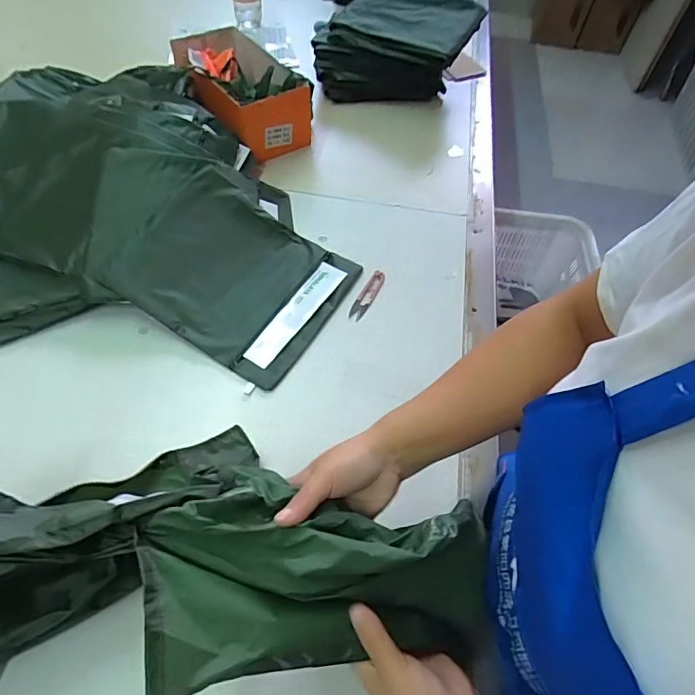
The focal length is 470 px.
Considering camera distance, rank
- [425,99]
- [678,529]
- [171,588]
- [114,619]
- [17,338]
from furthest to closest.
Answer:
[425,99]
[17,338]
[114,619]
[171,588]
[678,529]

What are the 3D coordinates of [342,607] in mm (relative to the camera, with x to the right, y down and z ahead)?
(-4, 207, 373)

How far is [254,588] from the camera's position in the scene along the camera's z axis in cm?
37.3

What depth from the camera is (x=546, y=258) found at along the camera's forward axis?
1.86 meters

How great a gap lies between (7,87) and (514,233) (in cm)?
155.4

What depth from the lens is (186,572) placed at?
0.37 meters

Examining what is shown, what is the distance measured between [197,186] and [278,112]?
260 millimetres

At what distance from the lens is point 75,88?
0.96m

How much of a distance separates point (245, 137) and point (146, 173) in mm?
220

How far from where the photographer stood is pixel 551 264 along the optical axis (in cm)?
187.2

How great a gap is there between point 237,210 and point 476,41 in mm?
1211

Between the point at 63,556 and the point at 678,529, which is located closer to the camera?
the point at 678,529

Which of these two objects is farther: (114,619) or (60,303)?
(60,303)

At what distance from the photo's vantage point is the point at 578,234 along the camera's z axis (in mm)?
1656

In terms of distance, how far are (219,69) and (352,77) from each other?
0.31 m

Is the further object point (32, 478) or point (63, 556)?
point (32, 478)

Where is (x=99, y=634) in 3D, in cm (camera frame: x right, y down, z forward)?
(-23.9, 27.6, 45.1)

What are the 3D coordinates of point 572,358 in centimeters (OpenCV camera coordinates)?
(18.7, 0.9, 39.0)

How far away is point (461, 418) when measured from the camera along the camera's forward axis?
0.42 m

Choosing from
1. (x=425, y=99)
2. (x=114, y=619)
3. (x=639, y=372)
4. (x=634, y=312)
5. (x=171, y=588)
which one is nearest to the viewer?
(x=639, y=372)

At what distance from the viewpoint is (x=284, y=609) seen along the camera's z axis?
0.36m

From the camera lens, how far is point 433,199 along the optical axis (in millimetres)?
917

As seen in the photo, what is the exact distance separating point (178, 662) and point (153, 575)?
0.06 m
